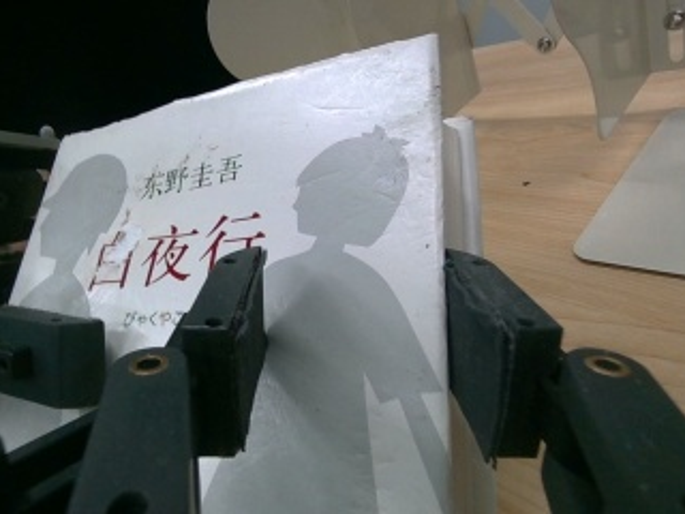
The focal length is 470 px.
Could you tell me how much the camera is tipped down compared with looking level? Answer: ~31 degrees.
